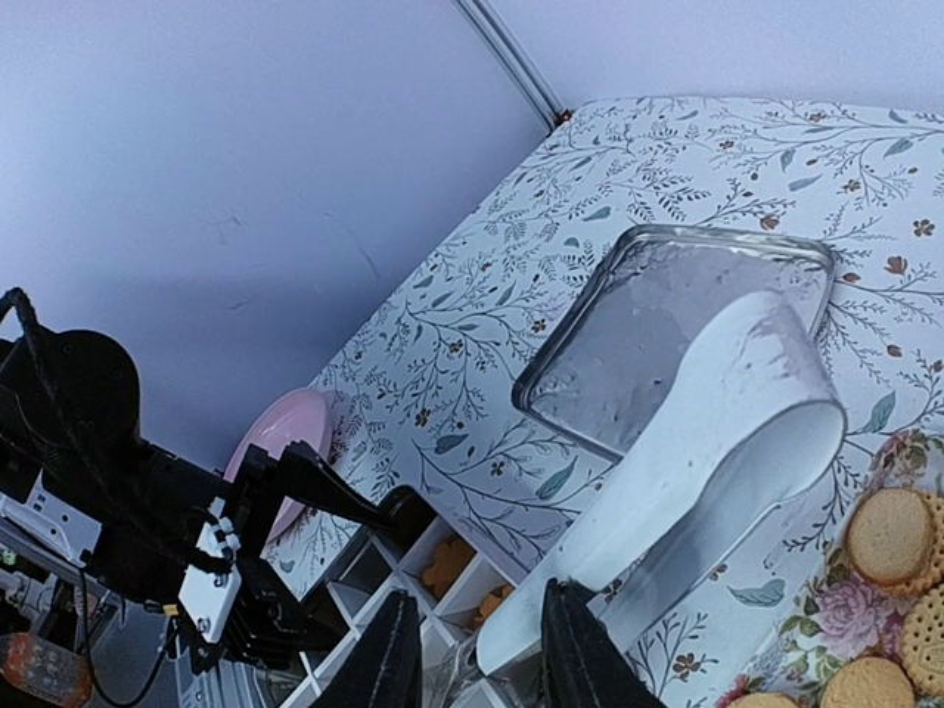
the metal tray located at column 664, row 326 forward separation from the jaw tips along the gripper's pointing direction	9 in
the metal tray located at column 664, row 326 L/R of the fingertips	right
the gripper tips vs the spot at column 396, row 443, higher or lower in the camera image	lower
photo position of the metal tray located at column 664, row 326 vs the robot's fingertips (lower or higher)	higher
